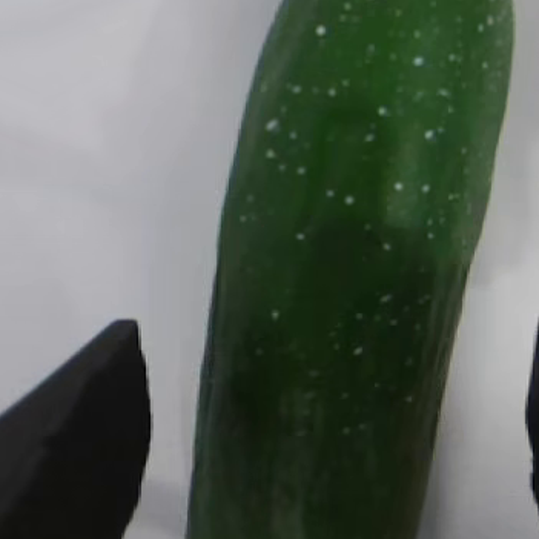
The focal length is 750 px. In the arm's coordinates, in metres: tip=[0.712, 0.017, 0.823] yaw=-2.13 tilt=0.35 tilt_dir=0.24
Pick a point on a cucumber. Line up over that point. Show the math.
Cucumber: pixel (353, 257)
Spot straight below the gripper: (333, 369)
Error right in the image ~ 0.003 m
Error up in the image ~ 0.020 m
Image right, in the arm's axes = (cos(yaw), sin(yaw)) = (cos(-2.13), sin(-2.13)) = (-0.531, -0.848)
Image up, in the arm's axes = (-sin(yaw), cos(yaw)) = (0.848, -0.531)
Move = error right * image right + error up * image up = 0.003 * (-0.531, -0.848) + 0.020 * (0.848, -0.531) = (0.015, -0.013) m
Goal = tip + move = (0.712, 0.017) + (0.015, -0.013) = (0.727, 0.004) m
Distance to move = sqrt(0.015**2 + (-0.013)**2) = 0.01985 m
Lined up to begin with (within 0.02 m)? 0.01985 < 0.02, so yes
